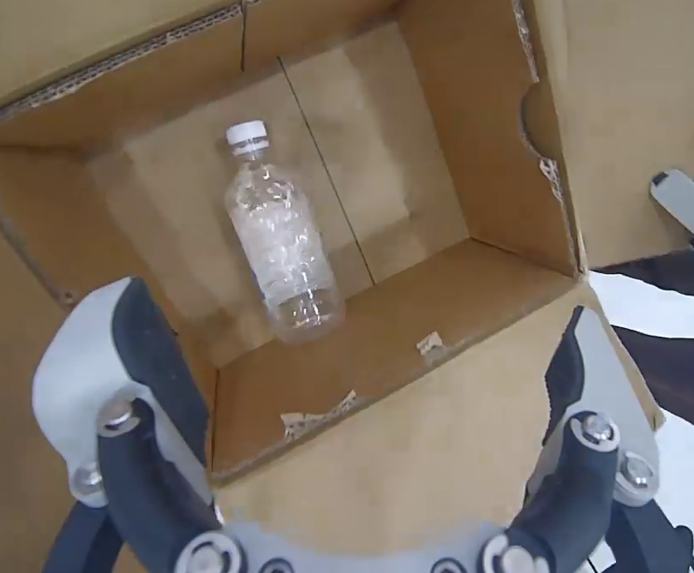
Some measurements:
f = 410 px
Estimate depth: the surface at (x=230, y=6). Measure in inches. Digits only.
7.4
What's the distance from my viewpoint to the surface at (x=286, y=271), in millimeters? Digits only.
337
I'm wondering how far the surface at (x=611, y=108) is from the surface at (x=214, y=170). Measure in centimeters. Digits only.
29.7
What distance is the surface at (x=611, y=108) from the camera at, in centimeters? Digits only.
23.5
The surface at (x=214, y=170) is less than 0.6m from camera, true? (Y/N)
Y.
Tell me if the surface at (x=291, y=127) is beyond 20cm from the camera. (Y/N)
Y.
